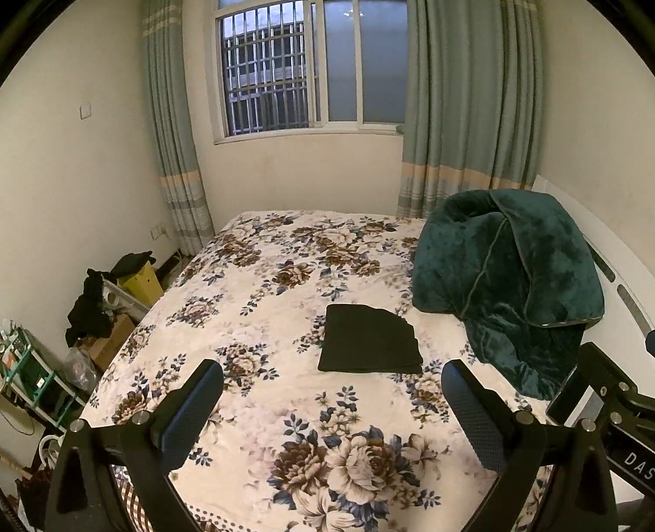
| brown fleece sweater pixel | Not in this picture. |
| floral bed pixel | (260, 318) |
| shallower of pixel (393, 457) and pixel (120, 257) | Pixel (393, 457). |
